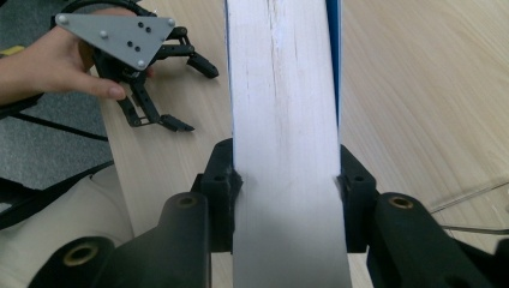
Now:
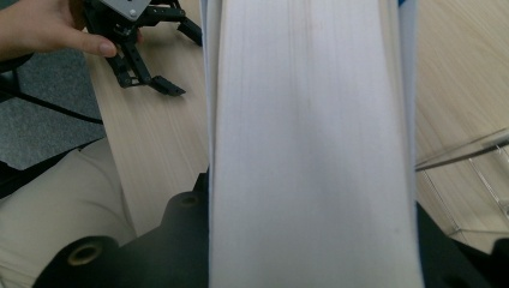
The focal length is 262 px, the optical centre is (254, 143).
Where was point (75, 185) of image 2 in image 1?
[85, 215]
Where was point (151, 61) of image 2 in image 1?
[161, 95]
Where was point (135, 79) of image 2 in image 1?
[144, 119]
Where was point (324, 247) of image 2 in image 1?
out of view
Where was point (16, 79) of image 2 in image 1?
hidden
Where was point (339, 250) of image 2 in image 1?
out of view
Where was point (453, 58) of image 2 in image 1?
[472, 92]
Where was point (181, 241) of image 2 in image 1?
on the gripper
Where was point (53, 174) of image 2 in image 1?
[65, 202]
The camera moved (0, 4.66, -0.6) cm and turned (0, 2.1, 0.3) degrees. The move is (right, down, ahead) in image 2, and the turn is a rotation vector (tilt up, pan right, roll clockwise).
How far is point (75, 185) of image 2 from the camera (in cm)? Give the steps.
In image 1: (85, 215)
Lens distortion: small
With the camera's turn undone = (85, 215) rotated by (0, -2.1, -0.3) degrees = (71, 218)
Shift in y = 218 - 185 = 33 px
Pixels from centre = 218 - 143 = 75 px
Depth = (focal length * move down - pixels from centre * move ahead) / shift = (262 * 4.66 - 75 * (-0.6)) / 33 = (1220.92 - (-45)) / 33 = 1265.92 / 33 = 38.4 cm
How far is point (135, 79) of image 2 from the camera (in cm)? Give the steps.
In image 1: (144, 119)
Lens distortion: small
With the camera's turn undone = (144, 119) rotated by (0, -2.1, -0.3) degrees = (132, 119)
Shift in y = 119 - 79 = 40 px
Pixels from centre = 119 - 143 = -24 px
Depth = (focal length * move down - pixels from centre * move ahead) / shift = (262 * 4.66 - (-24) * (-0.6)) / 40 = (1220.92 - 14.4) / 40 = 1206.52 / 40 = 30.2 cm
